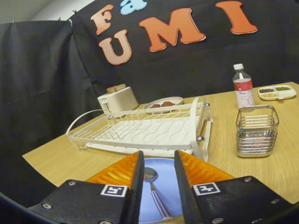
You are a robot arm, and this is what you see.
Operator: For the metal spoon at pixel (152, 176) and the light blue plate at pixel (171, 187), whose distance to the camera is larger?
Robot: the metal spoon
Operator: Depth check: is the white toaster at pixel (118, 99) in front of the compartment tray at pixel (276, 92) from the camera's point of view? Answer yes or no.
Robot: no
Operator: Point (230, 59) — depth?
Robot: 63.4 cm
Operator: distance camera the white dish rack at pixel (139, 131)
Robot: 48.8 cm
